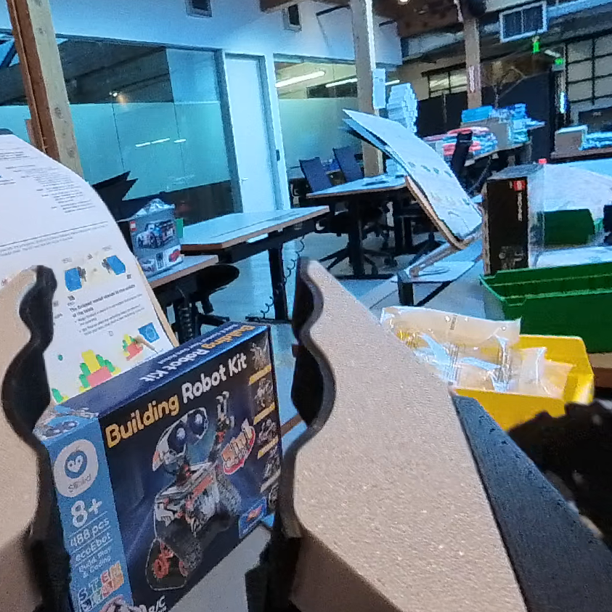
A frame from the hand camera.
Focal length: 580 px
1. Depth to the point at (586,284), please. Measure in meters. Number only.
1.225
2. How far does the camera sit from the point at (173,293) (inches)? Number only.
100.2
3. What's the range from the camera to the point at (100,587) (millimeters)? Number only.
458
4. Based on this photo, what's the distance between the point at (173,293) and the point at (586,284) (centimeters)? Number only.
172.0
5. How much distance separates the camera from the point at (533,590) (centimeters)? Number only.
7.1
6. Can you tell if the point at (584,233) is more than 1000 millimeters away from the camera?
Yes
